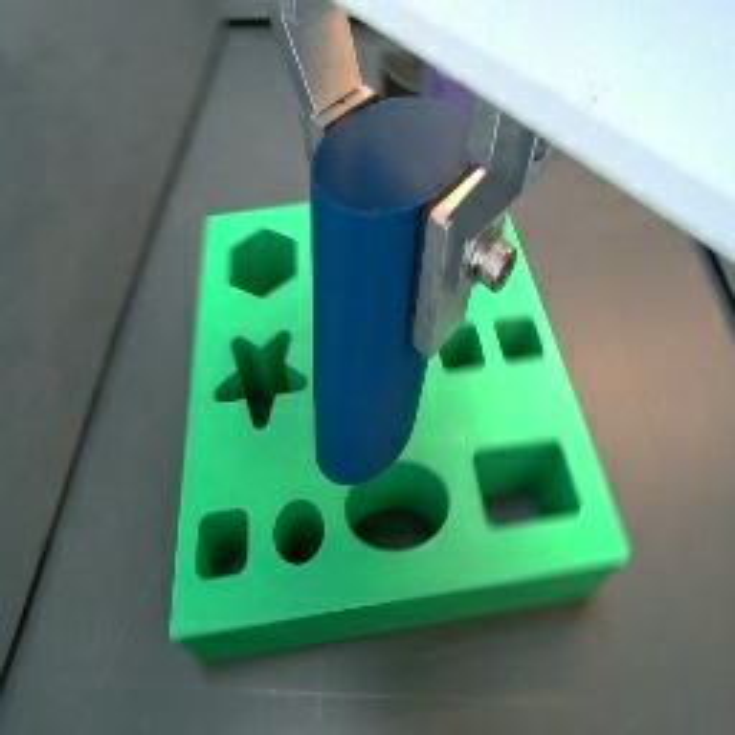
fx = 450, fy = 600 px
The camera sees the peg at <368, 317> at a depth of 14.1 centimeters.
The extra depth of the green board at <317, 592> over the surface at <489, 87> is 14.0 centimeters.
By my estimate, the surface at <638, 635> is 25.5 centimeters from the camera.
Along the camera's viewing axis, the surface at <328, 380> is 16.4 centimeters out.
